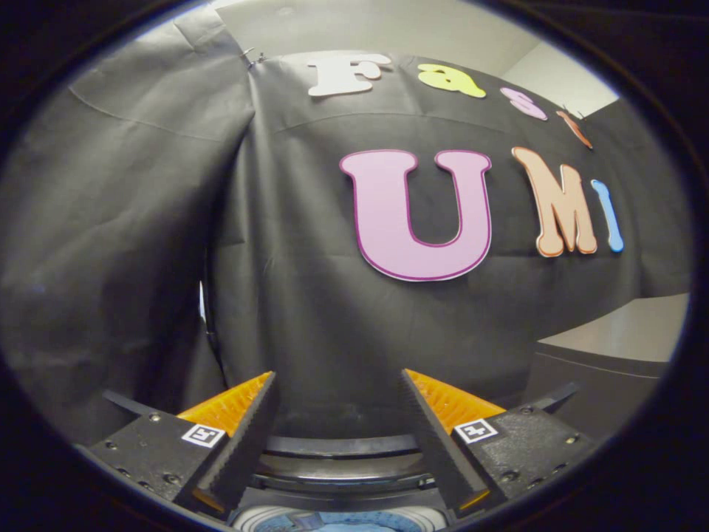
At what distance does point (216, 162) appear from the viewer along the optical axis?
32.9 cm

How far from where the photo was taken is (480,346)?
0.334 m

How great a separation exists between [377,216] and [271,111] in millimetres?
373

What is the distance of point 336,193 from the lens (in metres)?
0.387

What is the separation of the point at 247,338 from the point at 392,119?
0.543m

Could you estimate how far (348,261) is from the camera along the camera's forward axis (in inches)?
14.49

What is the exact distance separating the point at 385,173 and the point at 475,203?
162mm

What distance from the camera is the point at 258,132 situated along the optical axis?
15.75 inches

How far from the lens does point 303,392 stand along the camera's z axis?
338mm

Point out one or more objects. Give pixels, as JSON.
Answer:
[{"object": "washing machine", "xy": [338, 451]}]

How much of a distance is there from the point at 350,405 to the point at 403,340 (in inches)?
6.13

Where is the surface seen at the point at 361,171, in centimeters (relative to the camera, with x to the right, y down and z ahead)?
(1.3, -18.4, 38.5)

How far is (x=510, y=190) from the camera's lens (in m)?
0.368

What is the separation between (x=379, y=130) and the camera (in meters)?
0.397

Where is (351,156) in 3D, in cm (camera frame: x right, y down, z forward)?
(-0.4, -22.4, 39.1)
